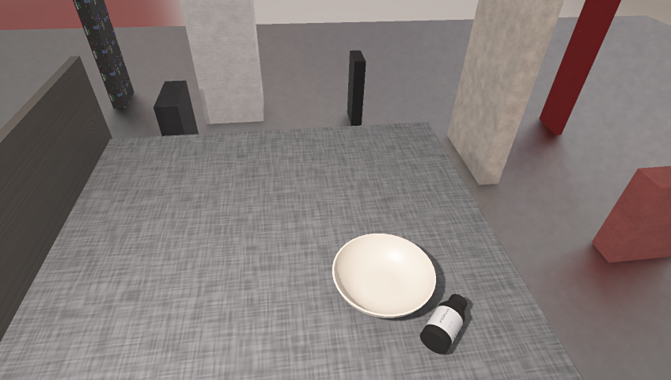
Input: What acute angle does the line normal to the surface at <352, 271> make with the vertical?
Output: 33 degrees
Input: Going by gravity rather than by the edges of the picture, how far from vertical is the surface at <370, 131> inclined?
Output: 90 degrees
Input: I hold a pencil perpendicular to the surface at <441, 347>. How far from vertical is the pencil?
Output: 89 degrees
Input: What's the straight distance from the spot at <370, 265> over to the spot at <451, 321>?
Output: 18.6 cm
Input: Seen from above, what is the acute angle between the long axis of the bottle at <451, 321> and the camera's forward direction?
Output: 36 degrees
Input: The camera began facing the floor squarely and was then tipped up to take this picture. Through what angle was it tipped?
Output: 50 degrees
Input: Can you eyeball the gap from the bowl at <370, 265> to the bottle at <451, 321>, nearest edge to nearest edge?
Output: 1.9 cm
